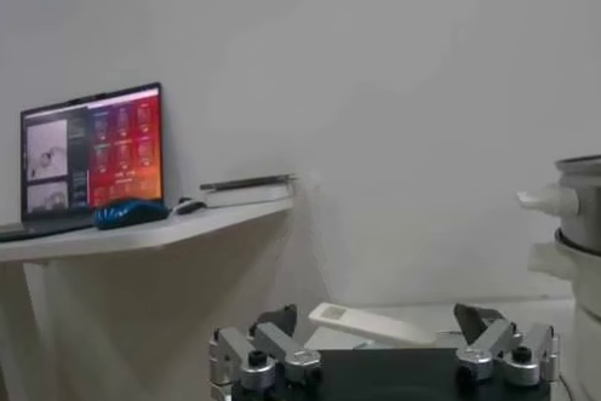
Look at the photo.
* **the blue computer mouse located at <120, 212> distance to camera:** 51.5 centimetres
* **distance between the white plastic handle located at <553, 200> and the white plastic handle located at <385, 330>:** 21.8 centimetres
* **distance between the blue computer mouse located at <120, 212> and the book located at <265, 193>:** 23.4 centimetres
